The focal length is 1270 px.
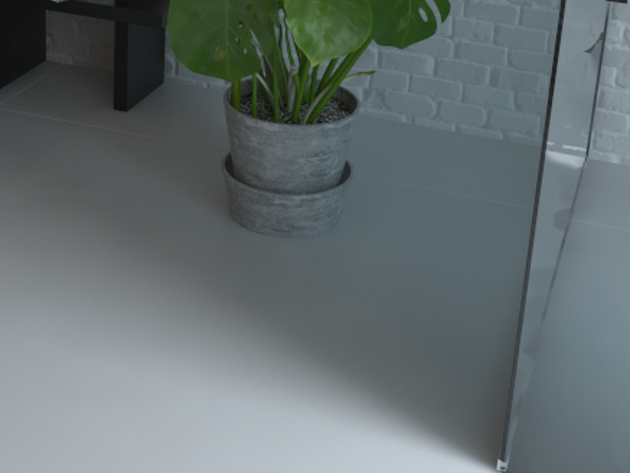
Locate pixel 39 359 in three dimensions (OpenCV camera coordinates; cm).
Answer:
(-50, 22, 237)

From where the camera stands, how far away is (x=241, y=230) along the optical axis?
9.41 feet

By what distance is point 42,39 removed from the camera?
3588 mm

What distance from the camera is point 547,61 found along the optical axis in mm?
3293

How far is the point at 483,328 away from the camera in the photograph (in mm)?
2573

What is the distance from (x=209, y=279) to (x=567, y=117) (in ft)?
3.37

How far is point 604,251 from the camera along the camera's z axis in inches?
76.6

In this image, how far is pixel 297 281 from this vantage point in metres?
2.68

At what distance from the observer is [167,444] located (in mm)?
2182

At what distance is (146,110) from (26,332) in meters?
1.13

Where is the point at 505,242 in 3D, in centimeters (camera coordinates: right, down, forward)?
(43, 1, 290)

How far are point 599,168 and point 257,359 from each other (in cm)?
81

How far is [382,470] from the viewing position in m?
2.16

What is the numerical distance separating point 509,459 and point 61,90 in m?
1.88

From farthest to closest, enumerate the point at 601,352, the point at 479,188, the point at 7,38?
the point at 7,38 > the point at 479,188 > the point at 601,352

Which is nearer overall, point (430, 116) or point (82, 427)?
point (82, 427)

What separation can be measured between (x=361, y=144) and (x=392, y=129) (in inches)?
5.9

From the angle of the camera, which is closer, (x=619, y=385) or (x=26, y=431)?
(x=619, y=385)

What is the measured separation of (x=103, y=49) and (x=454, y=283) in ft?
4.79

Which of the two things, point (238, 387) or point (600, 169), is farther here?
point (238, 387)

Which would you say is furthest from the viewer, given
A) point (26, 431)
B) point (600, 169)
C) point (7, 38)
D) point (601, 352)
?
point (7, 38)

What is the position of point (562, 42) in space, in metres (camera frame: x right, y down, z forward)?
(0.36, -0.28, 1.82)

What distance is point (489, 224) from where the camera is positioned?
9.76 feet
